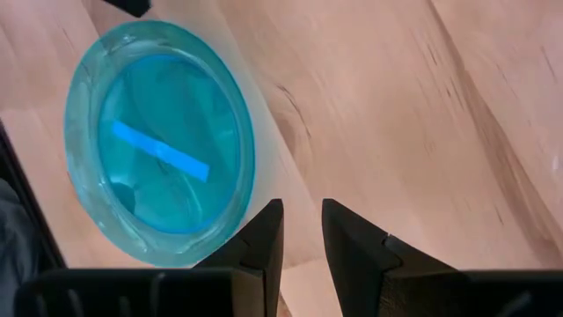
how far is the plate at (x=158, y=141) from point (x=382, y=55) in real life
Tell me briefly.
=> Best guess: 14.5 cm.
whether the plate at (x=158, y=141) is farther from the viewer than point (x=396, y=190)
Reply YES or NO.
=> YES.
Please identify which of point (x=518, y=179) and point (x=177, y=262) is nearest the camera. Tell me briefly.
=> It looks like point (x=518, y=179) is nearer.
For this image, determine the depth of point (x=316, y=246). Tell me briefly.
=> Around 15.9 cm.
